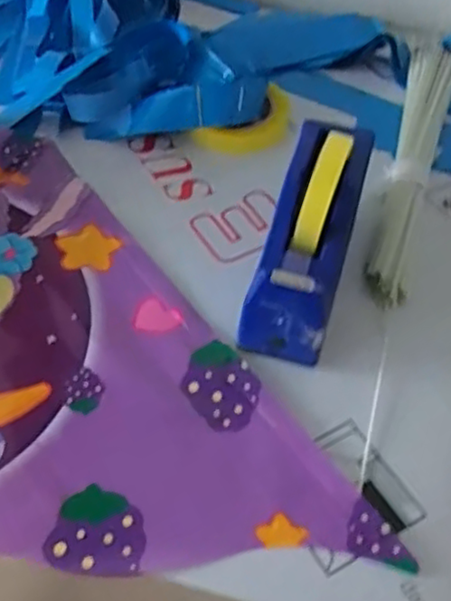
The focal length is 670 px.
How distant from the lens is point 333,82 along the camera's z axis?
31.78 inches

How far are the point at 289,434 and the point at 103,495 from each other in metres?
0.156

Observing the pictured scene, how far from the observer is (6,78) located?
2.588 ft

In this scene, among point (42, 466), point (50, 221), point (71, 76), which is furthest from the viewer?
point (71, 76)

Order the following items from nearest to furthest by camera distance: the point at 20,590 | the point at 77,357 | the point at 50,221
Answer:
the point at 20,590
the point at 77,357
the point at 50,221

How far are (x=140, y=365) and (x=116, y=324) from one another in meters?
0.049

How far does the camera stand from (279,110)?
29.85 inches

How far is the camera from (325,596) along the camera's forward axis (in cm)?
46.3

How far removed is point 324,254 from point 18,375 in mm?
275

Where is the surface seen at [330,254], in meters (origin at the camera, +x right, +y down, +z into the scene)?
(0.086, -0.038, 0.571)

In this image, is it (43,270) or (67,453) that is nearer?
(67,453)

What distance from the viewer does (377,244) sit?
65.2cm

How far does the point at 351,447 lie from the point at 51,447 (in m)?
0.238

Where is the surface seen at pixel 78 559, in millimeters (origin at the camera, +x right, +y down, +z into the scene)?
(-106, 187, 466)

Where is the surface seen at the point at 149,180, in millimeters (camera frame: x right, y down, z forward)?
(-81, -126, 721)

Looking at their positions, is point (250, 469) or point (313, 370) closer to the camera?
point (250, 469)

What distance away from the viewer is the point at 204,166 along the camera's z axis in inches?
28.34

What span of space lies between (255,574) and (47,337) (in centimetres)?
26.6

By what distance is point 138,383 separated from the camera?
22.11 inches

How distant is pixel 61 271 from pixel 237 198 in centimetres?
19.7

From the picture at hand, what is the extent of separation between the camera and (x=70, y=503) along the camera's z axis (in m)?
0.488

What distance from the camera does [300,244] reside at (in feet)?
1.833

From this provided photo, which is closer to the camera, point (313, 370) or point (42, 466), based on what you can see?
point (42, 466)
